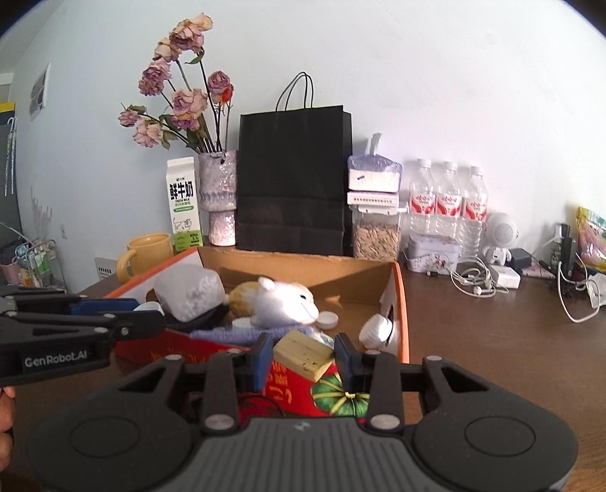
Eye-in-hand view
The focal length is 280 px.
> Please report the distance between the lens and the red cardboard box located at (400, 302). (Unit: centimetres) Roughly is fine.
27 cm
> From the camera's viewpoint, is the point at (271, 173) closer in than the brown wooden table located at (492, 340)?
No
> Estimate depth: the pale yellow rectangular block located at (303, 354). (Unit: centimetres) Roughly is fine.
13 cm
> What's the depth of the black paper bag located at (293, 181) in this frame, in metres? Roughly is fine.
0.58 m
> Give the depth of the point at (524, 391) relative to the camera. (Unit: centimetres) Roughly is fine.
22 cm
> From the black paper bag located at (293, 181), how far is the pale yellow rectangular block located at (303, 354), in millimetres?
505 mm
